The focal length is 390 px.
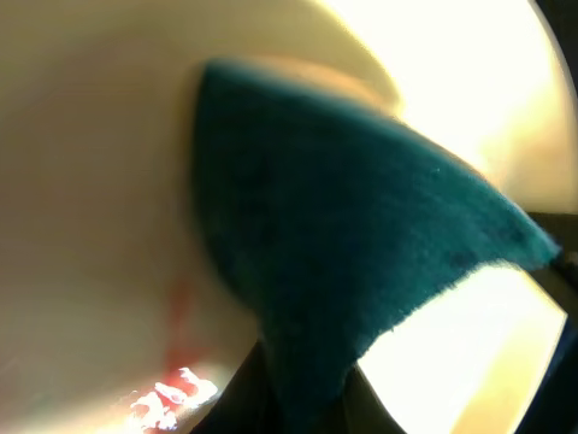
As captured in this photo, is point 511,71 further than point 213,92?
Yes

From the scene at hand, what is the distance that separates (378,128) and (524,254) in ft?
0.20

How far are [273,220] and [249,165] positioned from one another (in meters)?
0.02

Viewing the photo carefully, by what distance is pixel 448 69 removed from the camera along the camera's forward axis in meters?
0.12

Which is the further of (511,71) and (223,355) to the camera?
(511,71)

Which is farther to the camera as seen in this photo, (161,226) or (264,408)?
(161,226)

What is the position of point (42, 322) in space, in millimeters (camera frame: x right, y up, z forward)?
(-61, -26, 97)

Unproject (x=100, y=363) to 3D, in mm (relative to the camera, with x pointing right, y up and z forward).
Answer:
(-50, -39, 104)

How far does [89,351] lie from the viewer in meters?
0.10

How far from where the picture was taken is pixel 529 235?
122 mm

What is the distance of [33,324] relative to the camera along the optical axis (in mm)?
96

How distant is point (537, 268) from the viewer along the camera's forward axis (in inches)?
4.93

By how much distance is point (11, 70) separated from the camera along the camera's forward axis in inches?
3.26

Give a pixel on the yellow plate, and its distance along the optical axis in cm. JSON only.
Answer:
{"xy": [55, 181], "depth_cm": 9.4}

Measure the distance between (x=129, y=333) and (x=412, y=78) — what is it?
0.11m

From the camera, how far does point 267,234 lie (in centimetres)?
10.5

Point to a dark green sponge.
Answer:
(355,229)

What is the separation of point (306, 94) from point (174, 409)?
0.312 ft

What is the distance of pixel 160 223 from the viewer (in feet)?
0.35
